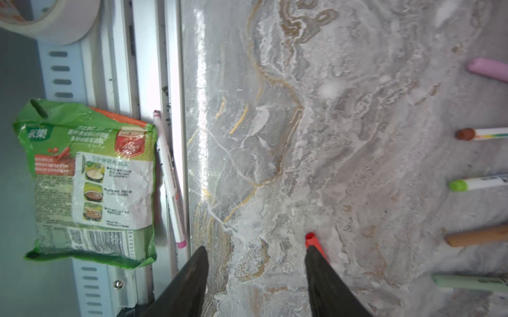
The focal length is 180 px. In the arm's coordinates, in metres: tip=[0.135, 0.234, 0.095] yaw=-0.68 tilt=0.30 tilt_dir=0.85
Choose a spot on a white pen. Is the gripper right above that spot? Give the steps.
White pen: pixel (164, 154)
Spot straight below the gripper: (253, 194)
Offset right in the picture ≈ -0.085 m
Offset up in the picture ≈ 0.038 m
Picture right, in the arm's axes = (cos(yaw), sin(yaw)) = (cos(-0.68), sin(-0.68)) = (0.778, -0.629)
Picture up, in the arm's axes = (-sin(yaw), cos(yaw)) = (0.629, 0.778)
Move = offset right * picture right + offset up * picture up = -0.085 * (0.778, -0.629) + 0.038 * (0.629, 0.778) = (-0.042, 0.083) m
New position = tip + move = (0.135, 0.234) + (-0.042, 0.083) = (0.093, 0.317) m
Length of the move = sqrt((-0.042)^2 + 0.083^2) = 0.093 m
Lined up (within 0.02 m)? 0.093 >= 0.02, so no
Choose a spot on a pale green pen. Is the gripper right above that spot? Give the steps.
Pale green pen: pixel (443, 280)
Spot straight below the gripper: (253, 194)
Offset right in the picture ≈ 0.196 m
Offset up in the picture ≈ -0.082 m
Picture right, in the arm's axes = (cos(yaw), sin(yaw)) = (cos(-0.68), sin(-0.68)) = (0.778, -0.629)
Picture up, in the arm's axes = (-sin(yaw), cos(yaw)) = (0.629, 0.778)
Move = offset right * picture right + offset up * picture up = 0.196 * (0.778, -0.629) + (-0.082) * (0.629, 0.778) = (0.101, -0.187) m
New position = tip + move = (0.135, 0.234) + (0.101, -0.187) = (0.236, 0.047) m
Length of the move = sqrt(0.101^2 + (-0.187)^2) = 0.213 m
Lined up (within 0.02 m)? 0.213 >= 0.02, so no
